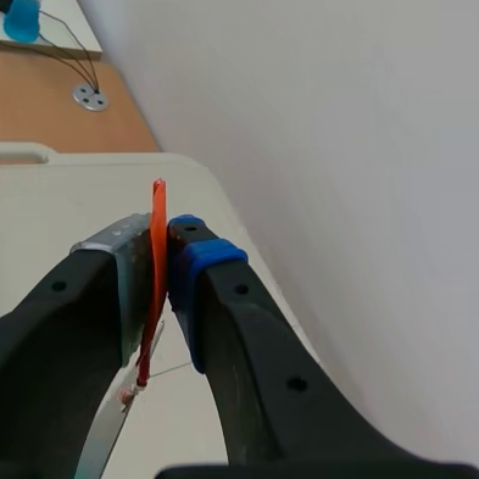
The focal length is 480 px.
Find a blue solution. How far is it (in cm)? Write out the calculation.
Location: (21, 23)
Edges: (5, 17), (39, 17)
Span in the image = 39 - 5 = 34 px
Physical span: about 6.6 cm
Depth = focal length * physical span / span in the image = 480 * 6.6 / 34 = 93.2 cm
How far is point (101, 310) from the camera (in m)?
0.096
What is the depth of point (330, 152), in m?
0.662
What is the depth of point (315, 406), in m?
0.062
